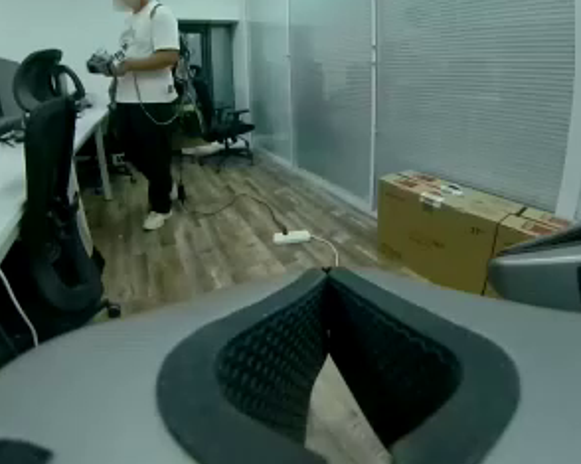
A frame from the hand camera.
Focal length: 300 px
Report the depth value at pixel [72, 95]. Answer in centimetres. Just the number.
72.2
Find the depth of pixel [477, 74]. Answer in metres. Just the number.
1.137
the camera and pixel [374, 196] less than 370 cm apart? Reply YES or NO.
YES
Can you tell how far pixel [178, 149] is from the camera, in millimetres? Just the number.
3523
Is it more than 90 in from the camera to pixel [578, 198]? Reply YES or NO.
NO
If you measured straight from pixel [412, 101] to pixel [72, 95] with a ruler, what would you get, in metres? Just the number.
1.650
